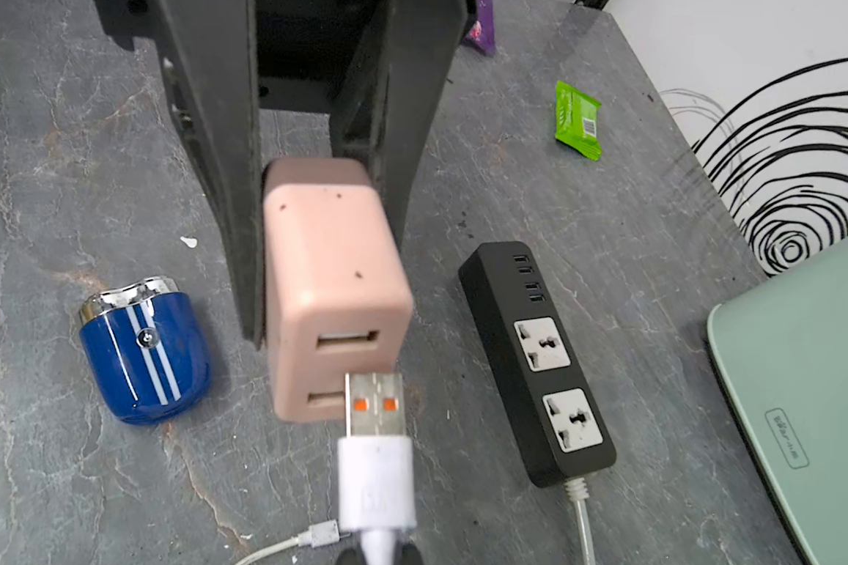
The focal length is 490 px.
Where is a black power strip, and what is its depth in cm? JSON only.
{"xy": [559, 431], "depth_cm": 30.8}
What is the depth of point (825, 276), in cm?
34.1
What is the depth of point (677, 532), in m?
0.338
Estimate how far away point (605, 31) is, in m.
0.662
